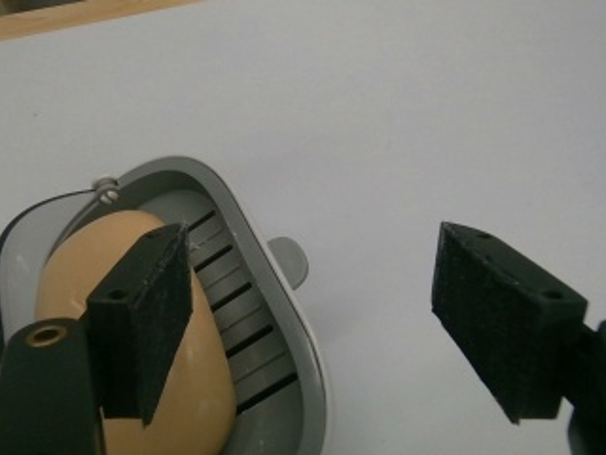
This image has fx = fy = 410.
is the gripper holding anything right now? no, nothing between its jaws
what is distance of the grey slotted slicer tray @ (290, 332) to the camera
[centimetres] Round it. 13
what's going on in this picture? an open black gripper is over a white surface, with one jaw above a smooth tan object sitting in a grey slotted dish.
